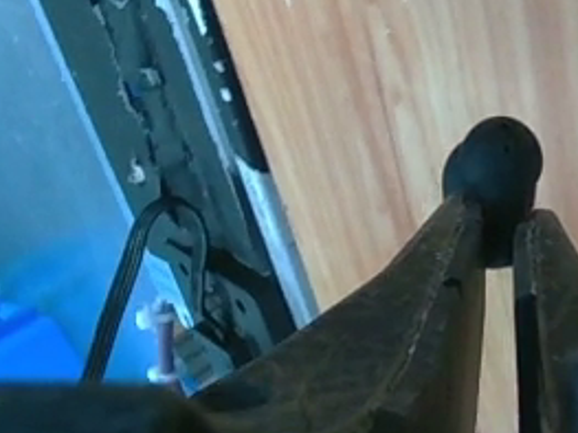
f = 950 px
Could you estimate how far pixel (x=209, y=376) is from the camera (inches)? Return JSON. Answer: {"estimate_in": 19.0}
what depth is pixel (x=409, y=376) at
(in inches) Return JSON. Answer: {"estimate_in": 3.4}
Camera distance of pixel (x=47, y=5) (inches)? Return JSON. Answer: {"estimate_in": 14.8}
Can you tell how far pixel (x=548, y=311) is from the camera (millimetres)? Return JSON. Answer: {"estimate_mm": 97}
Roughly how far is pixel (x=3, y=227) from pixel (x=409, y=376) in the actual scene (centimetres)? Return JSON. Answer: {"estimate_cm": 62.6}
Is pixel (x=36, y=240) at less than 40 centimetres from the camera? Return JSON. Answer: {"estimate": false}
